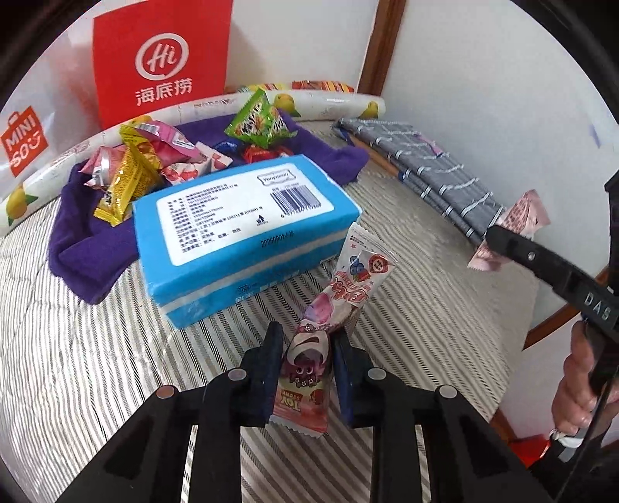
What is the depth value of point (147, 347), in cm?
13.9 cm
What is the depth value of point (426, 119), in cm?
50.6 cm
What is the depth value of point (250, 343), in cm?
15.8 cm
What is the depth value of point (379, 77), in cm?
52.6 cm
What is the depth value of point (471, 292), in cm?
22.4 cm
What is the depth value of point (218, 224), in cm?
13.7 cm
